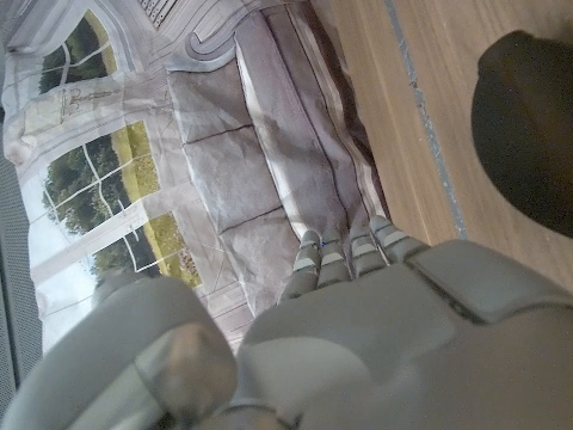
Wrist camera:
### For the surface at (453, 127) and the surface at (394, 103), whose distance to the camera is larger?
(a) the surface at (394, 103) (b) the surface at (453, 127)
a

### For the surface at (374, 139) and the surface at (406, 36), whose distance to the camera is larger?
(a) the surface at (406, 36) (b) the surface at (374, 139)
b

### For the surface at (392, 53) and the surface at (24, 355), whose distance to the camera is larger?
(a) the surface at (24, 355) (b) the surface at (392, 53)
a

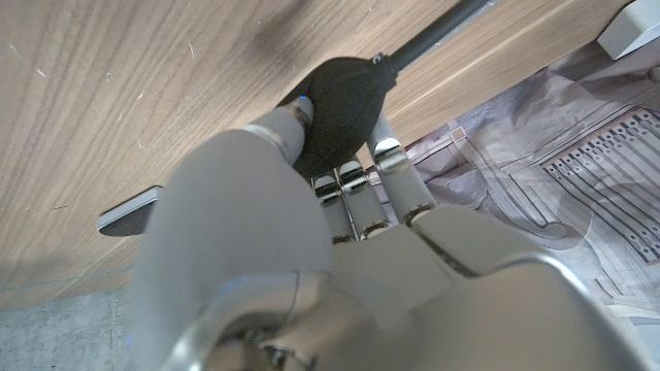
### For the surface at (458, 106) and the surface at (434, 77), whose distance to the camera is larger?
(a) the surface at (434, 77) (b) the surface at (458, 106)
b

### For the surface at (180, 18) and the surface at (141, 86), whose distance to the camera is larger?
(a) the surface at (141, 86) (b) the surface at (180, 18)
a

### For the surface at (259, 59) and the surface at (556, 153), whose distance to the camera is larger?
(a) the surface at (259, 59) (b) the surface at (556, 153)
b

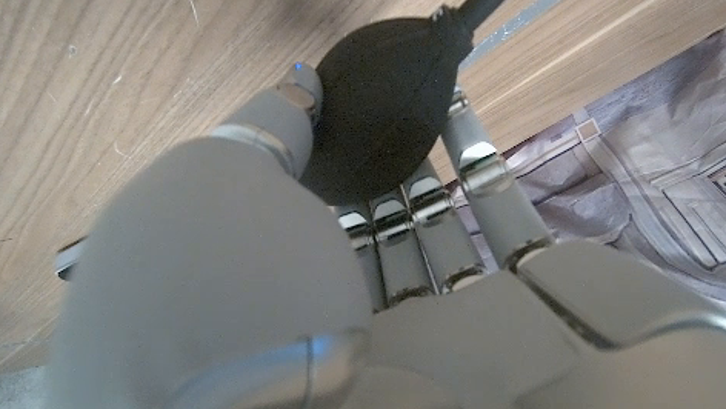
### For the surface at (503, 151) and the surface at (706, 6), whose distance to the camera is larger?
(a) the surface at (503, 151) (b) the surface at (706, 6)
a

### For the surface at (568, 31) and the surface at (122, 6), whose distance to the camera is larger?
(a) the surface at (122, 6) (b) the surface at (568, 31)
b

### For the surface at (42, 29) and the surface at (566, 162), whose distance to the camera is larger?
(a) the surface at (42, 29) (b) the surface at (566, 162)
b

